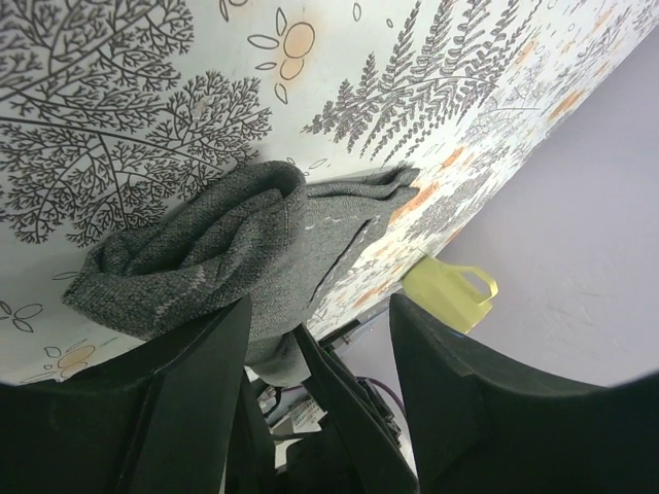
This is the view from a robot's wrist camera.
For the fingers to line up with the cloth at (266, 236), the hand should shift 0.6 in to the left.
